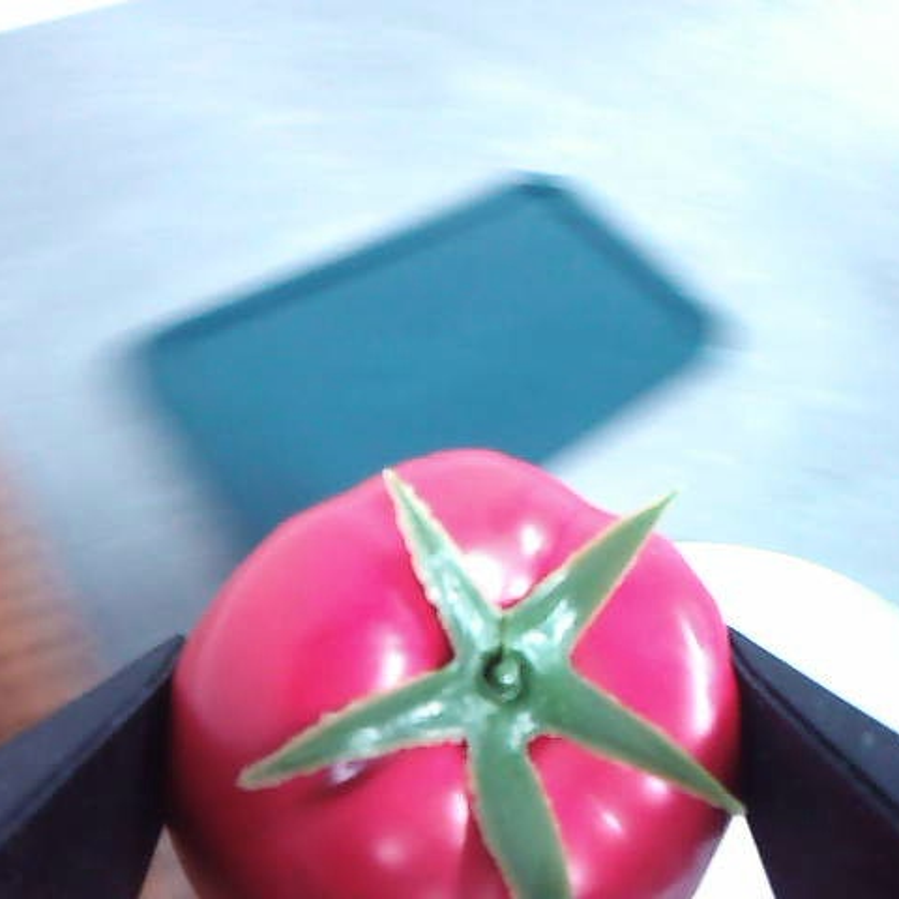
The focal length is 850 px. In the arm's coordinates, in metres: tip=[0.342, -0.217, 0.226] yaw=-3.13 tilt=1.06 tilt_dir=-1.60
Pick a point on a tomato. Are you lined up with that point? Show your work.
Tomato: pixel (461, 695)
Spot straight below the gripper: (462, 654)
Error right in the image ≈ -0.003 m
Error up in the image ≈ -0.021 m
Image right, in the arm's axes = (cos(yaw), sin(yaw)) = (cos(-3.13), sin(-3.13)) = (-1.000, -0.012)
Image up, in the arm's axes = (-sin(yaw), cos(yaw)) = (0.012, -1.000)
Move = error right * image right + error up * image up = -0.003 * (-1.000, -0.012) + (-0.021) * (0.012, -1.000) = (0.003, 0.021) m
Target = tip + move = (0.342, -0.217) + (0.003, 0.021) = (0.345, -0.196) m
Length of the move = sqrt(0.003^2 + 0.021^2) = 0.021 m
Lined up (within 0.02 m)? 0.021 >= 0.02, so no
